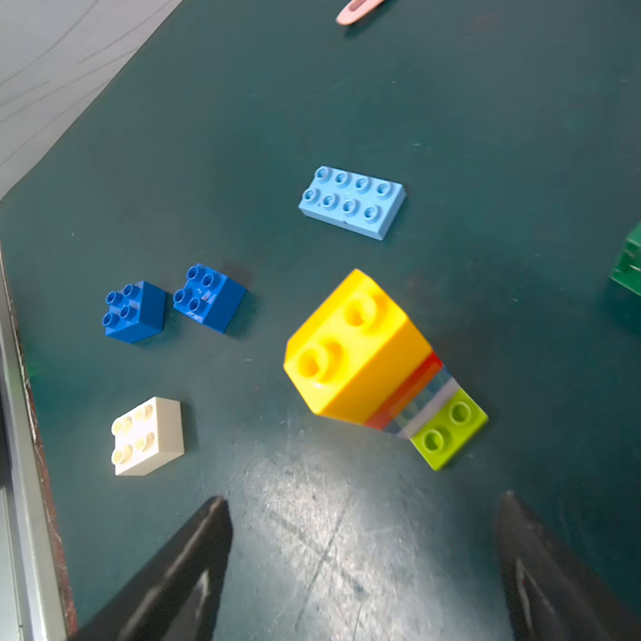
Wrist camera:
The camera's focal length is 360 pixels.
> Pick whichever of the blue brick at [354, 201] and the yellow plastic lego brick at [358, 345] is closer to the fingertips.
It's the yellow plastic lego brick.
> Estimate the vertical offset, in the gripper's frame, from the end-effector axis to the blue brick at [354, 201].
You'd move 4.8 cm up.
